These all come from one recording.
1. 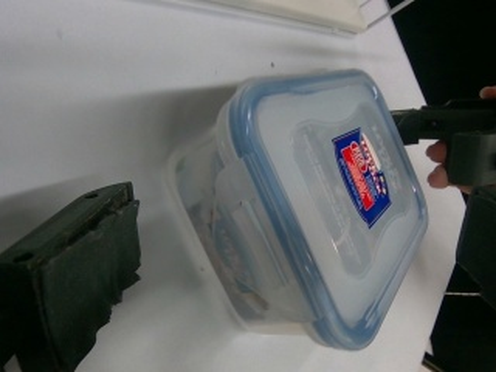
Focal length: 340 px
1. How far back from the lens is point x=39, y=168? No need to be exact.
10 cm
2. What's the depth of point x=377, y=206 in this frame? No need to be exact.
13 cm
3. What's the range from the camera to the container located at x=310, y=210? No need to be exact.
10 cm
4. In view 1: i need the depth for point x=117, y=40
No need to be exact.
13 cm
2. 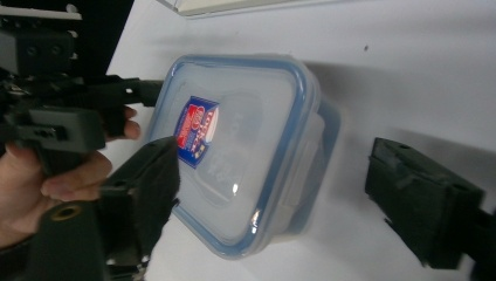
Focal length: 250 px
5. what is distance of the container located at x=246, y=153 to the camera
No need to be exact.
11 cm
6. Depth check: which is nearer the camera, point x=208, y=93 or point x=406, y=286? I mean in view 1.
Point x=208, y=93
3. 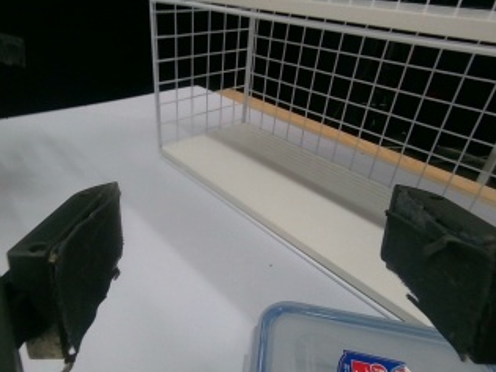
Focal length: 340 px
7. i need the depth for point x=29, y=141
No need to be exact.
45 cm
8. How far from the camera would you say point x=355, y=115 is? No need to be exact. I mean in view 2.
14 cm
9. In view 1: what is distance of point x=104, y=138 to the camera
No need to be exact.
12 cm
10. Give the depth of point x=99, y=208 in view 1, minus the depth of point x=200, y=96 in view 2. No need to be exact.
-7 cm
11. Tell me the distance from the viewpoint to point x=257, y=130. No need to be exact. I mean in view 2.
11 cm
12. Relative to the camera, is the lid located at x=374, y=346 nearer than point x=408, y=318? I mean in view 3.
Yes
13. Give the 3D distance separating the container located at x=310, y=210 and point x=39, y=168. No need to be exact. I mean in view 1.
8 cm
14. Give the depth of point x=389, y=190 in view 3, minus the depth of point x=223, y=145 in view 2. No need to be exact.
27 cm
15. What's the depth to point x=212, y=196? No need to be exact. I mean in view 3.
38 cm
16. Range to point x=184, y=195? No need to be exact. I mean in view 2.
14 cm
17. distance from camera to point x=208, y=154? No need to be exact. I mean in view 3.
44 cm
